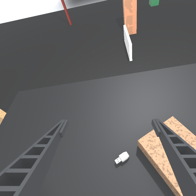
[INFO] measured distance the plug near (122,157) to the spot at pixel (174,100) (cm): 20.2
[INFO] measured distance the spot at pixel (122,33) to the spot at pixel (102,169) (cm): 238.5
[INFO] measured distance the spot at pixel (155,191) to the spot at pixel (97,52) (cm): 197.8
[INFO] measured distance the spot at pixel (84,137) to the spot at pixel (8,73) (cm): 236.0
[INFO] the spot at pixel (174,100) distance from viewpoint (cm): 31.6
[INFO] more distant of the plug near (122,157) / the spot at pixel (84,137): spot at pixel (84,137)
